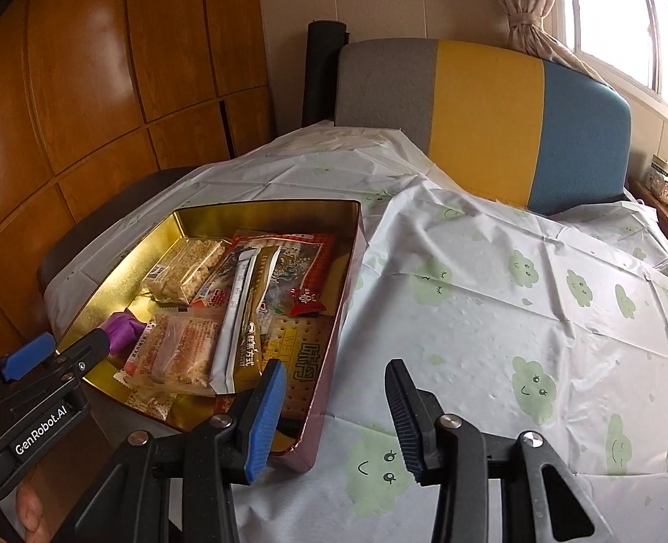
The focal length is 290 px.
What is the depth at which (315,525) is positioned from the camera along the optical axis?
0.411ft

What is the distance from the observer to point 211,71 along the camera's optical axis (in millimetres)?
918

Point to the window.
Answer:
(640, 34)

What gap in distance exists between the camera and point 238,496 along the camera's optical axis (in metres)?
0.142

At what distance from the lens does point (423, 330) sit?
0.785ft

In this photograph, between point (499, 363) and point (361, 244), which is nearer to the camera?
point (499, 363)

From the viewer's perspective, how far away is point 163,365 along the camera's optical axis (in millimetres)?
178

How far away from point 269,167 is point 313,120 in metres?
0.678

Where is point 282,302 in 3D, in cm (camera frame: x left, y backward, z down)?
(4.6, -25.1, 2.8)

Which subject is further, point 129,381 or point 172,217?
point 172,217

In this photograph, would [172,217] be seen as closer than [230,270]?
No

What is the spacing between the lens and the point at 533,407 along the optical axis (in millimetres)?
172

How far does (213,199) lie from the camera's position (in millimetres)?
500

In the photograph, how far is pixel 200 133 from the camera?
100.2cm

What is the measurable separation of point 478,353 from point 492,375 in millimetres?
24

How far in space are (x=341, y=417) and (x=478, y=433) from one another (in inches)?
5.41

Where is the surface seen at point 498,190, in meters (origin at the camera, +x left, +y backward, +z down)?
(-0.552, -0.827, -0.282)

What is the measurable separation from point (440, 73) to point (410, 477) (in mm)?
1039
